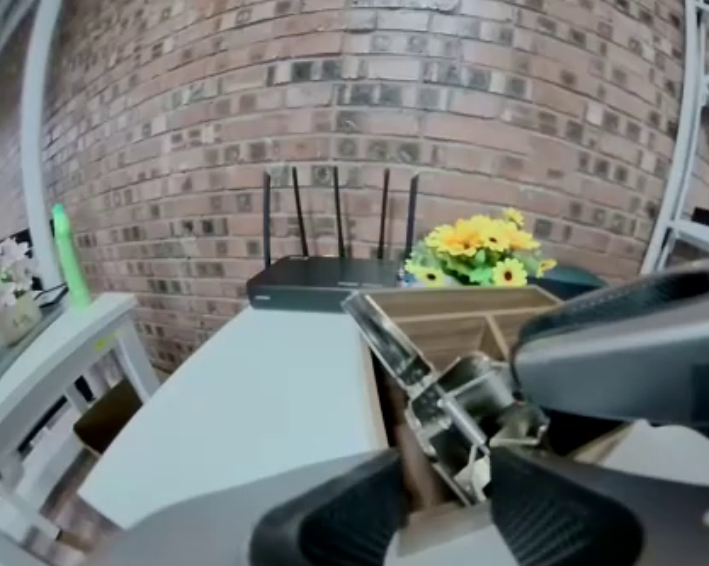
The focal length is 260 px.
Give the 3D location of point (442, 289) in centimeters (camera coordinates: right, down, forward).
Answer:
(7.5, 0.5, 21.1)

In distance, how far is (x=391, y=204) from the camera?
1.886 feet

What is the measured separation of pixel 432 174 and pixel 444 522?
0.58 m

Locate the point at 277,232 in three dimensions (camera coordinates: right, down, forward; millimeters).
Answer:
(-191, -127, 663)

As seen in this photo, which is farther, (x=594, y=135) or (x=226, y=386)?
(x=594, y=135)

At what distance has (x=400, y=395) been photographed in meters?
0.18

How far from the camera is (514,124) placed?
0.45 m

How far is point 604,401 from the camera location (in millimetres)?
43

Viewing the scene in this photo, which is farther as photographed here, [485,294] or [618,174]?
[618,174]

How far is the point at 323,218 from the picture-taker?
0.62 m

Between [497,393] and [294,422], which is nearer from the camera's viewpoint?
[497,393]

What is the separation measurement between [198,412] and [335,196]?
17.02 inches

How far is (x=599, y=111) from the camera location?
1.204 feet

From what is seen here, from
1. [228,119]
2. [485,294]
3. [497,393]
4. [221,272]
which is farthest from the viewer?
[221,272]

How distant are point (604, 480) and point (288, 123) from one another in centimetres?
71.1

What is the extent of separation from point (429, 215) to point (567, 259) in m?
0.37

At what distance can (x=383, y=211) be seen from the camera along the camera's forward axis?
1.709 ft

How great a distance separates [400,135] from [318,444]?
57.0 cm

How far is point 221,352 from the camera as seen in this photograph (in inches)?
12.82

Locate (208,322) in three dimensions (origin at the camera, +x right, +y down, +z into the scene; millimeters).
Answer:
(-482, 113, 829)

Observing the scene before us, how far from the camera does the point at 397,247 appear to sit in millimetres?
604

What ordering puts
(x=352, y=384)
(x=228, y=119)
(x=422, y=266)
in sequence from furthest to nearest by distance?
(x=228, y=119), (x=422, y=266), (x=352, y=384)

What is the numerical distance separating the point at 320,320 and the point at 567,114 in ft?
2.17
